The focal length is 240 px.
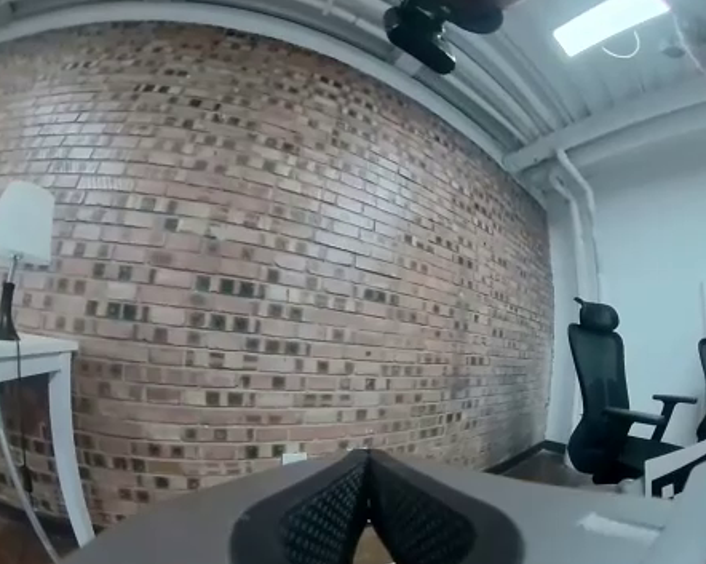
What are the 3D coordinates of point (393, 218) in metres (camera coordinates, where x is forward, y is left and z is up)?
(1.105, -0.184, 0.297)

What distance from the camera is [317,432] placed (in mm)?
754

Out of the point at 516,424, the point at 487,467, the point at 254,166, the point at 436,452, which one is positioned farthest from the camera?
the point at 516,424

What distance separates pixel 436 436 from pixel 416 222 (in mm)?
1070

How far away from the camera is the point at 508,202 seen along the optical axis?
5.598ft

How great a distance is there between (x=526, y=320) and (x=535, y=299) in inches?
10.72

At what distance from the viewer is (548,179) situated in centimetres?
168.3

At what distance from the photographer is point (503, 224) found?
62.59 inches

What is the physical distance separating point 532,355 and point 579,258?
92.3cm

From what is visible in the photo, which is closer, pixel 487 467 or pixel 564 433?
pixel 487 467

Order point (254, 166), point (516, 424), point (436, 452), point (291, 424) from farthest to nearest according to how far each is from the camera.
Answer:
point (516, 424) > point (436, 452) > point (254, 166) > point (291, 424)

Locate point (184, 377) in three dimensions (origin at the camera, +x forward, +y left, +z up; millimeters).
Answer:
(620, 527, -274)

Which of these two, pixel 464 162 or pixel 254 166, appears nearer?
pixel 254 166

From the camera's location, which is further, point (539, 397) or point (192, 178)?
point (539, 397)

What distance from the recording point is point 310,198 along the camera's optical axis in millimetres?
939

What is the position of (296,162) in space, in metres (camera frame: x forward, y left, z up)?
(0.944, 0.227, 0.487)

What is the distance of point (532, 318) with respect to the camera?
1.59 metres

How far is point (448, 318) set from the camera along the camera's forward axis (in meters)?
1.15

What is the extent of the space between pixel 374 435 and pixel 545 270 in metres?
2.09

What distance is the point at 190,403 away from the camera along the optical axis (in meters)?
0.61

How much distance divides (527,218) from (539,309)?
80.7 centimetres

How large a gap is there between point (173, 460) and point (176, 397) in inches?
8.55

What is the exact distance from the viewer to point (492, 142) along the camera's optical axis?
1796 mm
